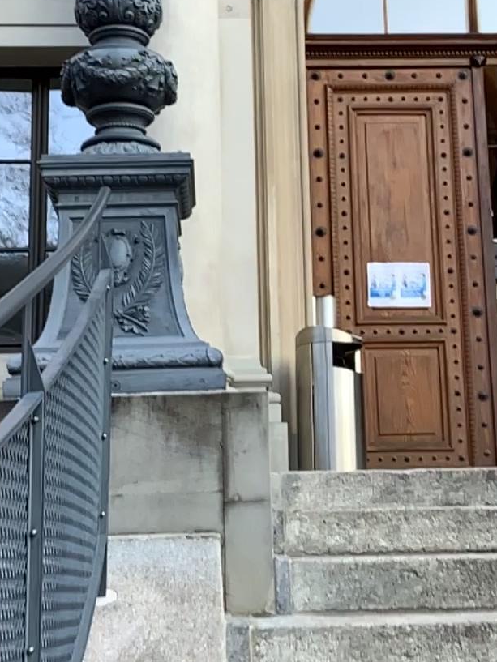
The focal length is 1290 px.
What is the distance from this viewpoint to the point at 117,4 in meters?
4.10

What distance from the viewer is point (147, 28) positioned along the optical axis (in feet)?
13.6

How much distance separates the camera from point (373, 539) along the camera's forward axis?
3.66m

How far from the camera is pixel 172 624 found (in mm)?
3059

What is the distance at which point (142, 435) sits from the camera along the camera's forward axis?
356 centimetres

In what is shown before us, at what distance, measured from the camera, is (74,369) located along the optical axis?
2.42 meters

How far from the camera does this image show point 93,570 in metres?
2.54

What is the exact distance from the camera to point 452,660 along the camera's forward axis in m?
3.07

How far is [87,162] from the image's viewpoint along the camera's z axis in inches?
155

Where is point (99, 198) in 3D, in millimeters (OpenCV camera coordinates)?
(-448, -398, 3884)

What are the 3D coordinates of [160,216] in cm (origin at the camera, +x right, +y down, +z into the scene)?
(-27, -35, 394)
